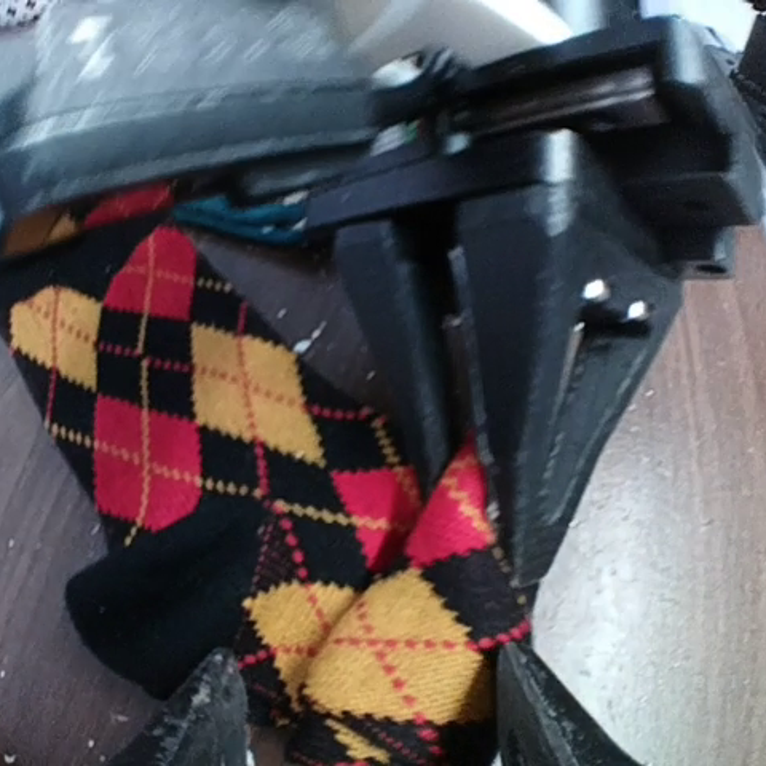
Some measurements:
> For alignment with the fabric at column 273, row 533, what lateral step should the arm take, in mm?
24 to the left
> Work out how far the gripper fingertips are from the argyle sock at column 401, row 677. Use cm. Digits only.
0.7
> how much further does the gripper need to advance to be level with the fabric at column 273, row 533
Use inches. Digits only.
1.4
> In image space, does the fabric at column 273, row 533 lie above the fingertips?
yes
